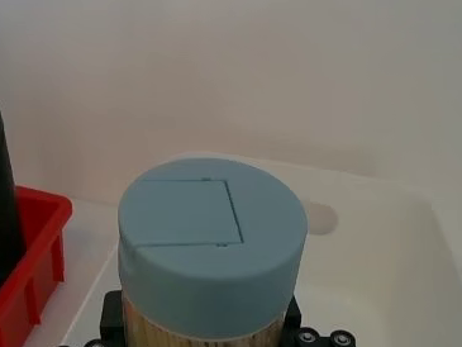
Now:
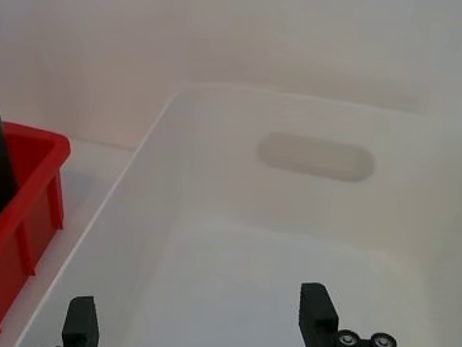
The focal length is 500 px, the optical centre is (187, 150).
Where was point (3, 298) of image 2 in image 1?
[13, 345]
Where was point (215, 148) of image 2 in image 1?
hidden
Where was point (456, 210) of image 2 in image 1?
[408, 259]
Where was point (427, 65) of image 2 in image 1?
[381, 132]
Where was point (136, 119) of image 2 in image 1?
[128, 180]
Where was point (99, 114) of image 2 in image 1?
[95, 176]
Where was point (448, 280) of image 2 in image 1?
[404, 320]
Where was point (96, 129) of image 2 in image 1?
[92, 189]
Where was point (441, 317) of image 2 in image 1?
out of view
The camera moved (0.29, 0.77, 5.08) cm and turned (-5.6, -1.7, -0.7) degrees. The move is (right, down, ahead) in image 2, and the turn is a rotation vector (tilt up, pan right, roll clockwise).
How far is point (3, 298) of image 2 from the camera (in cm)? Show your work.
Match in image 1: (13, 345)
Lens distortion: small
Corrected for the turn = (13, 345) rotated by (5.6, 1.7, 0.7) degrees = (33, 287)
Disparity in x = 33 - 3 = 30 px
Pixels from centre = 33 - 187 = -154 px
Depth = (focal length * move right - pixels from centre * move ahead) / disparity = (500 * 0.29 - (-154) * 5.08) / 30 = (145 - (-782.32)) / 30 = 927.32 / 30 = 30.9 cm
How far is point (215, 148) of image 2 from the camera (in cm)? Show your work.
Match in image 1: hidden, so can't triangulate
Depth by eye ~ 34.4 cm
